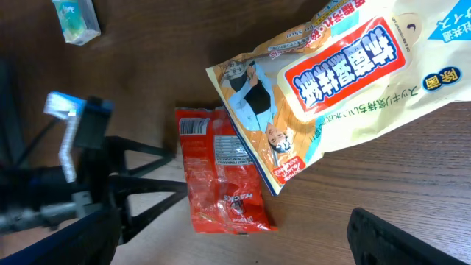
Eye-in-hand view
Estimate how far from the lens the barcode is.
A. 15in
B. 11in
B

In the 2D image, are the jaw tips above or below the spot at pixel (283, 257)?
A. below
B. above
B

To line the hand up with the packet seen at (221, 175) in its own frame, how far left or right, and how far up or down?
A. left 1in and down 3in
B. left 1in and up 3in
A

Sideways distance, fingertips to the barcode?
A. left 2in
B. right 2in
A

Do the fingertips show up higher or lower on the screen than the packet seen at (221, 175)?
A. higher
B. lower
B

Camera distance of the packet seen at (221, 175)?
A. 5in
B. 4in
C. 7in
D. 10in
D

